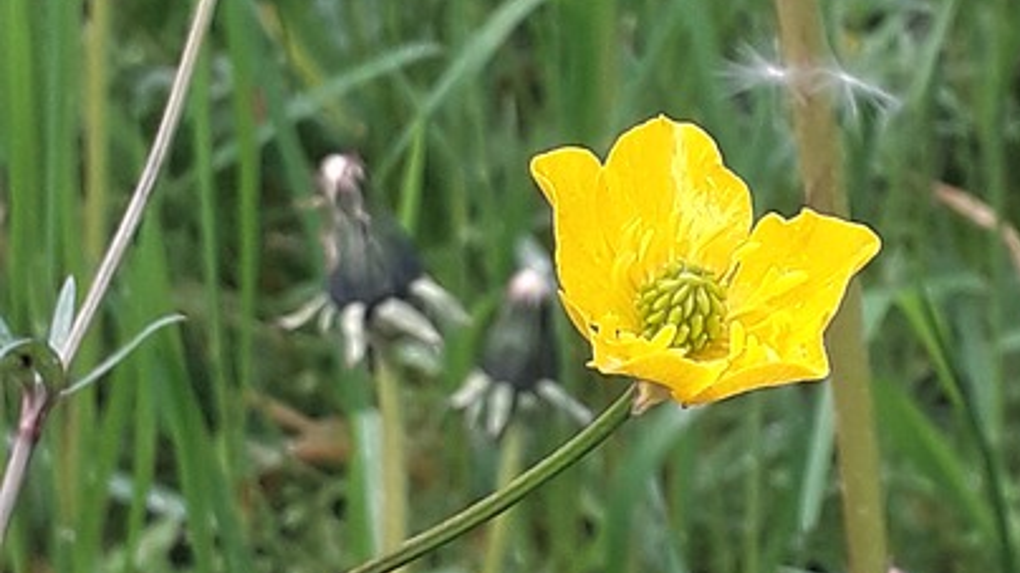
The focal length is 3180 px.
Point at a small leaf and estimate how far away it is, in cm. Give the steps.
Location: (122, 354)
Edge pixels: (64, 395), (183, 316)
Apparent size = sqrt((183 - 64)^2 + (395 - 316)^2) = 143 px
Physical size ≈ 1.1 cm
Distance from the camera = focal length * physical size / apparent size = 3180 * 1.1 / 143 = 24.5 cm
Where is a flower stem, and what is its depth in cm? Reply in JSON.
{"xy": [99, 56], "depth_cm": 40.4}
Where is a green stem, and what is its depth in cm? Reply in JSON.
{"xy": [193, 34], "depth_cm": 25.3}
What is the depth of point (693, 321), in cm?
23.5
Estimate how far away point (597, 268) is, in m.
0.239
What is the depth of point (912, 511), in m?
0.461
